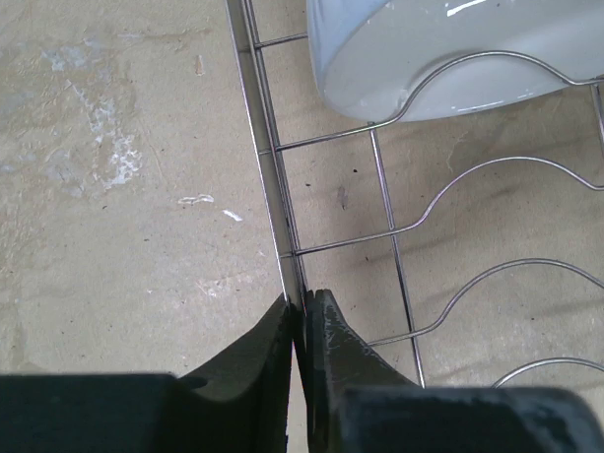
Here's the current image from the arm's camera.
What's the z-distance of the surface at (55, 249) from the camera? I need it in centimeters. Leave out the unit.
21.3

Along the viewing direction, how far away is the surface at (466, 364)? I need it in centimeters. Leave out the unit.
19.6

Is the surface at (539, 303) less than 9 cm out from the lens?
No

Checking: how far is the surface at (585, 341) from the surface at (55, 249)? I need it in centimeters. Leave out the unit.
25.9

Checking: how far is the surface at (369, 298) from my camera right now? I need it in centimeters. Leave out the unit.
20.0

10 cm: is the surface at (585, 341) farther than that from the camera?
Yes

